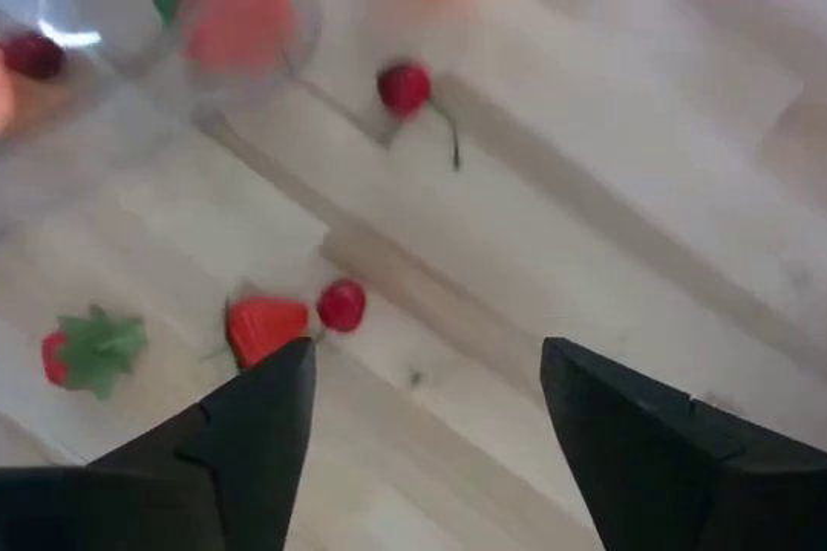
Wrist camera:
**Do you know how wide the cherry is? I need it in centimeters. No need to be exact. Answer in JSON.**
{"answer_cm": 2}

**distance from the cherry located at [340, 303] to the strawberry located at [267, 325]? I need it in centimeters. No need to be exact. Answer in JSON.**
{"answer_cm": 3}

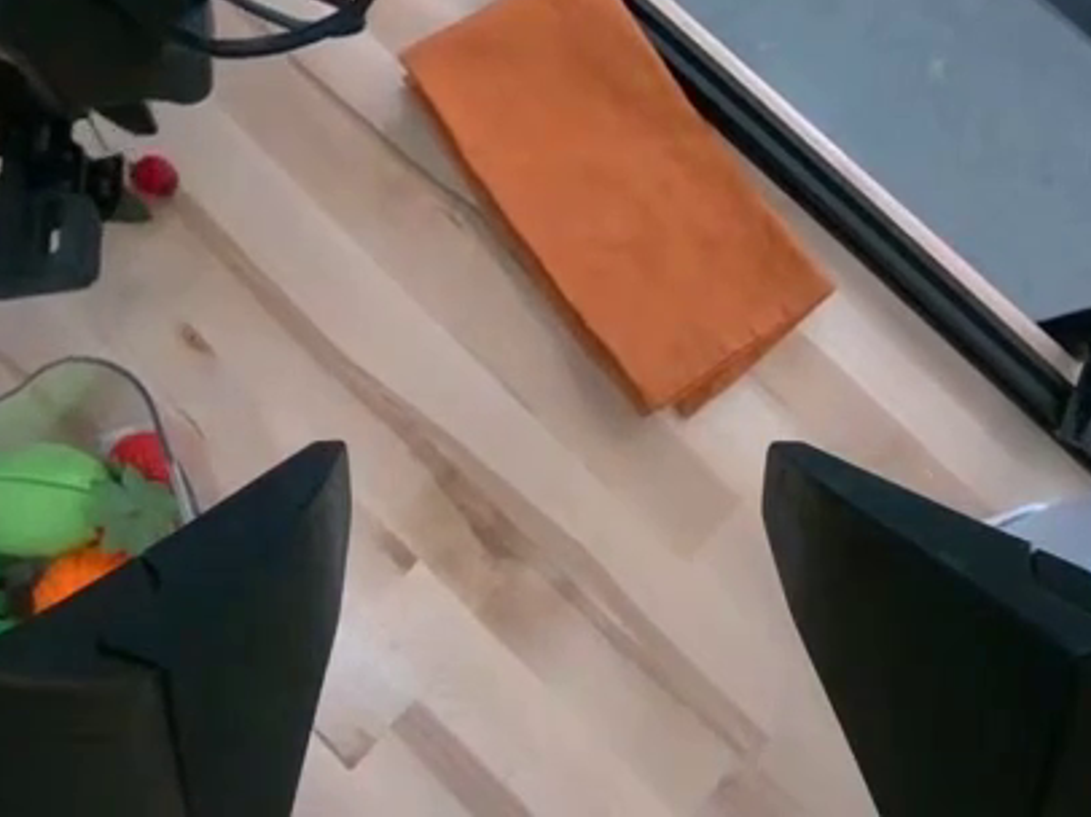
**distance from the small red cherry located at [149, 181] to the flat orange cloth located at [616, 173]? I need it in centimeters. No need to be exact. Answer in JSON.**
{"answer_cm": 24}

